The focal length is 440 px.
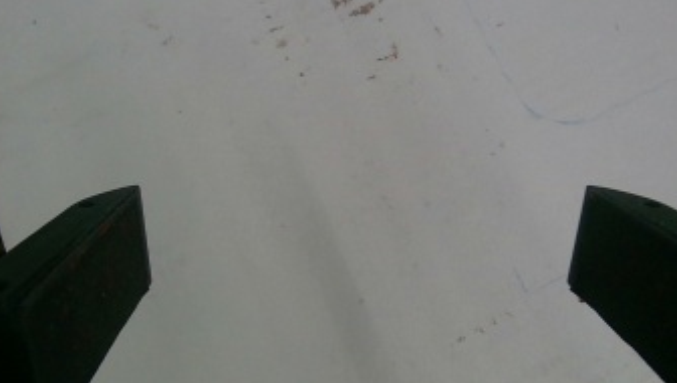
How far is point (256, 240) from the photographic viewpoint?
0.24 meters

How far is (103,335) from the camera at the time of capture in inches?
2.95

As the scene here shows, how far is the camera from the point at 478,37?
0.27 metres

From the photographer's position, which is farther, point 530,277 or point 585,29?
point 585,29

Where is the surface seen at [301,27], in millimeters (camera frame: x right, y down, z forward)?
(-23, -99, 260)

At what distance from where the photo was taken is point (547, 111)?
0.27 m

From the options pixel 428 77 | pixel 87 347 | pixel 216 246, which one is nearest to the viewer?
pixel 87 347

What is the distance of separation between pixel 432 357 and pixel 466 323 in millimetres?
26

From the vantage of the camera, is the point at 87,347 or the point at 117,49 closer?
the point at 87,347

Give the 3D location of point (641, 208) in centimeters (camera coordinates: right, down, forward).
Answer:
(5.4, 0.3, 8.1)

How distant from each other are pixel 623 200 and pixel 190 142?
21.4 cm

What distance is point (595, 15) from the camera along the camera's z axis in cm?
27.8

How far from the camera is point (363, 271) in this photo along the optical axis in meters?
0.24

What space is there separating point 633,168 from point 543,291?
0.09m

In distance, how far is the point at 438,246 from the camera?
248 mm

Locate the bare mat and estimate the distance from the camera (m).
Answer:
(313, 136), 0.252 m

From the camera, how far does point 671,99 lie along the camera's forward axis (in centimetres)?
27.4

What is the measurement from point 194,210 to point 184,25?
0.11m
